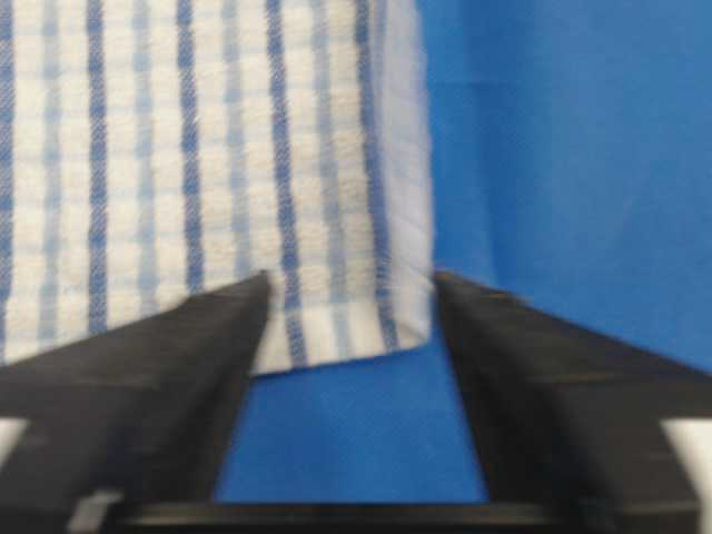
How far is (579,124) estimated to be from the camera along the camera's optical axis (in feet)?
0.692

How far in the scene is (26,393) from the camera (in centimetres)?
9.2

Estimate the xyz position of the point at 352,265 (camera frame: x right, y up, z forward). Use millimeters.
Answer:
(3, -1, 200)

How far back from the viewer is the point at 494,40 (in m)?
0.213

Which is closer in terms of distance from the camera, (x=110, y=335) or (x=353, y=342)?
(x=110, y=335)

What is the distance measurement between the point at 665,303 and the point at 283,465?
118 mm

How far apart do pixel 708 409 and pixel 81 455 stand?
7.9cm

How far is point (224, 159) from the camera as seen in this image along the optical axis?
20.2 centimetres

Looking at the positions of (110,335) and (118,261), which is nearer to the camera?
(110,335)

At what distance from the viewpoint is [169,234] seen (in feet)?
0.651

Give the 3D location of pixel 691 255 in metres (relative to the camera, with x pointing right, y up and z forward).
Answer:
(0.102, 0.002, 0.207)

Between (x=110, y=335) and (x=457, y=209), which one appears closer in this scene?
(x=110, y=335)

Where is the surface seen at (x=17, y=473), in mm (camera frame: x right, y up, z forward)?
(-42, -27, 90)

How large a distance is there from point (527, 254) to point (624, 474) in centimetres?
12.2

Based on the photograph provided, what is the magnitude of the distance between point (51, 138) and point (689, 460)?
0.180m

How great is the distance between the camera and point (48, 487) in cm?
8.8

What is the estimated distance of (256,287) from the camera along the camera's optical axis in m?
0.152

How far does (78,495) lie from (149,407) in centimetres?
1.4

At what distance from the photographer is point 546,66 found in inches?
8.38

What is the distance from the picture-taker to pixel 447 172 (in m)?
0.207

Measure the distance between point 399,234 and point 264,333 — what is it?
0.057 metres
